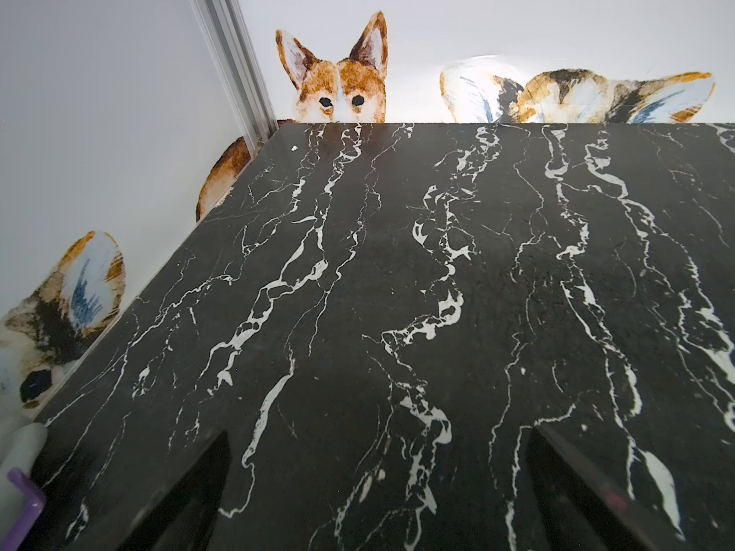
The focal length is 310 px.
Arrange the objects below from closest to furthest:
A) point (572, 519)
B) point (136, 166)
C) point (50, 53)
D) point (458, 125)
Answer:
point (572, 519) → point (50, 53) → point (136, 166) → point (458, 125)

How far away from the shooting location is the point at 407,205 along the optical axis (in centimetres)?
28.3

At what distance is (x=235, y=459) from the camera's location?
6.62 inches

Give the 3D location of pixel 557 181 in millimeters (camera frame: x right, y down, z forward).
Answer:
(176, -81, 275)

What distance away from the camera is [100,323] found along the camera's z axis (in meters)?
0.297

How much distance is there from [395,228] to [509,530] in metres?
0.197

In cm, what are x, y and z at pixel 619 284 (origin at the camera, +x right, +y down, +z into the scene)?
(16.9, 0.6, 19.9)

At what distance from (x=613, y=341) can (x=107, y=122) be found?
425 millimetres

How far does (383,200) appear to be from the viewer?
292 mm

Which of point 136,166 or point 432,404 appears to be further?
point 136,166

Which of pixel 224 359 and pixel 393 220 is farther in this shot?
pixel 393 220

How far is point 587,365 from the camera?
0.170m

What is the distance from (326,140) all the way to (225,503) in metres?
0.346

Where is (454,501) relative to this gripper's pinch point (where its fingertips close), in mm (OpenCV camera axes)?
(35, 48, 46)

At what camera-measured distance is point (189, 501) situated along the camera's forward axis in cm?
7.6

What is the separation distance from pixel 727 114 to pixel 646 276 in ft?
0.924

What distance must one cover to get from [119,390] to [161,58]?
309mm

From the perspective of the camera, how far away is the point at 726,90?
30.1 centimetres

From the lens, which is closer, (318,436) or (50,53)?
(318,436)

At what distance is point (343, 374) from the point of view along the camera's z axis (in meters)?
0.189

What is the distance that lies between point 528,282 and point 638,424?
93mm

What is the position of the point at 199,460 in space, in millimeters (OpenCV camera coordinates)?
(-42, 44, 81)

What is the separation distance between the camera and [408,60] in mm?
367

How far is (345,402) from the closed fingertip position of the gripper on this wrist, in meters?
0.086

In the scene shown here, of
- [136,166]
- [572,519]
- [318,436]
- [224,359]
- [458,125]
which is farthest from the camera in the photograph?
[458,125]

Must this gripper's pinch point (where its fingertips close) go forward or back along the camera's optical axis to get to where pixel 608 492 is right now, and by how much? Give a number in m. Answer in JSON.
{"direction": "back", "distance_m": 0.029}

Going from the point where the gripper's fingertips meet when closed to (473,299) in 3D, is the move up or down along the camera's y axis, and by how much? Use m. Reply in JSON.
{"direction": "up", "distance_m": 0.034}
